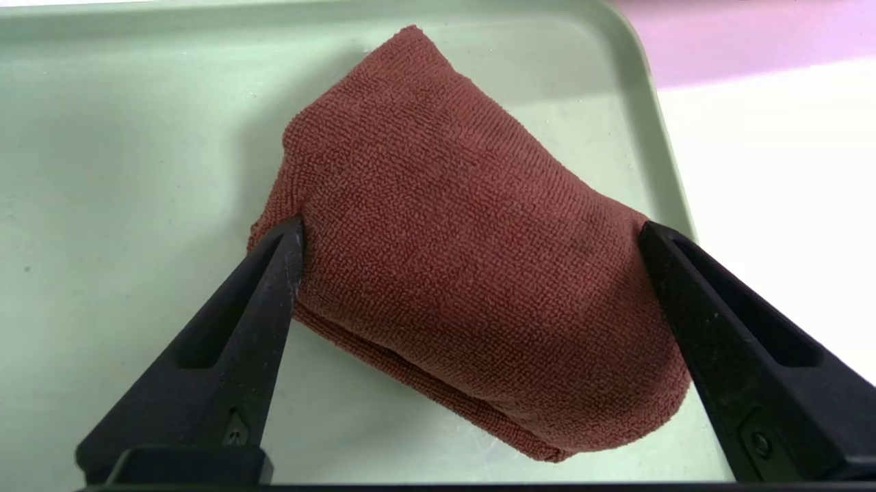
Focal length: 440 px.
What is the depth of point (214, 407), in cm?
6.8
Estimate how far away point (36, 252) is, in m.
0.126
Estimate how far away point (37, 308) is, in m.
0.124
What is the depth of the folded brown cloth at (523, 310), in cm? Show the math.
Actual size: about 12.5 cm
Opposite edges: (292, 119), (662, 425)
Size in the image = sqrt((662 - 292)^2 + (425 - 119)^2) = 480 px
Distance = focal length * actual size / size in the image = 440 * 12.5 / 480 = 11.5 cm
